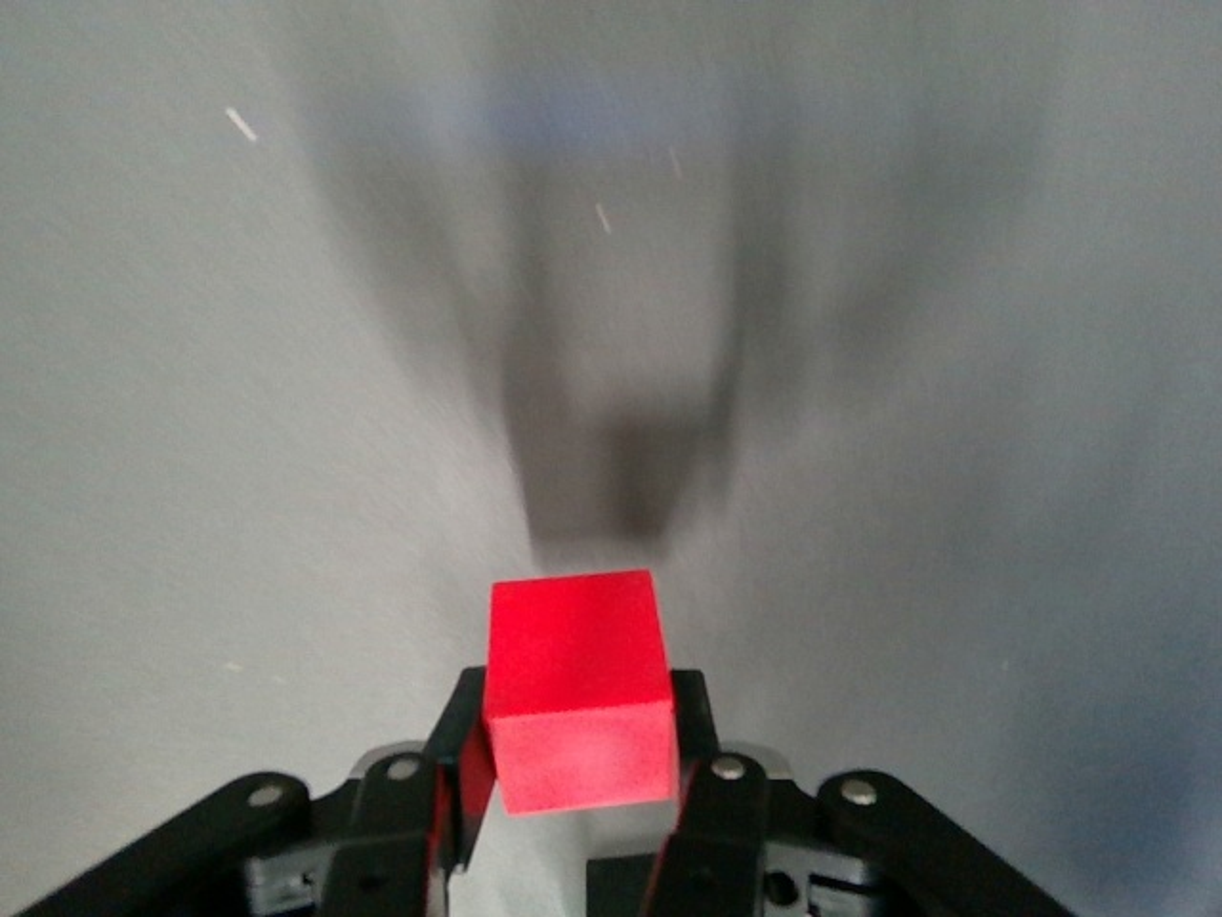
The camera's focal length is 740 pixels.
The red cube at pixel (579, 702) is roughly 1.3 inches across.
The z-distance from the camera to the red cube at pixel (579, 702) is 5.2 inches.
